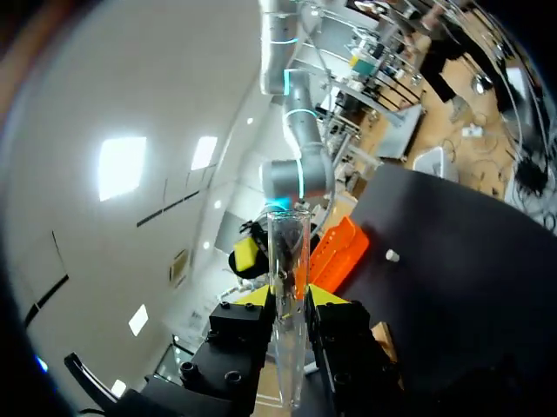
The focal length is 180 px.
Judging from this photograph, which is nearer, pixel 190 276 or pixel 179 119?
pixel 179 119

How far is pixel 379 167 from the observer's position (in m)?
0.627

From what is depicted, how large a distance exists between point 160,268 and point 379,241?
3.765 meters

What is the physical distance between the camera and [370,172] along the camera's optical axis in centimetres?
257.2

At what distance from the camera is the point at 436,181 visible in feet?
1.002

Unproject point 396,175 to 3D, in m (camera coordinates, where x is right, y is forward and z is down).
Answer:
(0.336, 0.491, -0.129)

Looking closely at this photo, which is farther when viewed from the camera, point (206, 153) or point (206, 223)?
point (206, 223)

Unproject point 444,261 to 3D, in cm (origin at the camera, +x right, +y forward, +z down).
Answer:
(26.4, 22.2, 7.5)

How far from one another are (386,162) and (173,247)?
401.4 centimetres

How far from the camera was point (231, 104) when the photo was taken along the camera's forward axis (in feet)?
9.469

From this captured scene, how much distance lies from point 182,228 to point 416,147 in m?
4.064

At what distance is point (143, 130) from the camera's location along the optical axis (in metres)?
1.324

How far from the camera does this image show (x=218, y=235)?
240.28 inches

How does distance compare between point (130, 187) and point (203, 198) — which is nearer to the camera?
point (130, 187)

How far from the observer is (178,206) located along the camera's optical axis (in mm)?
2868

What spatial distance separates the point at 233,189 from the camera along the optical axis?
547.9 centimetres

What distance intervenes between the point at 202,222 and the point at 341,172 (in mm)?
3344
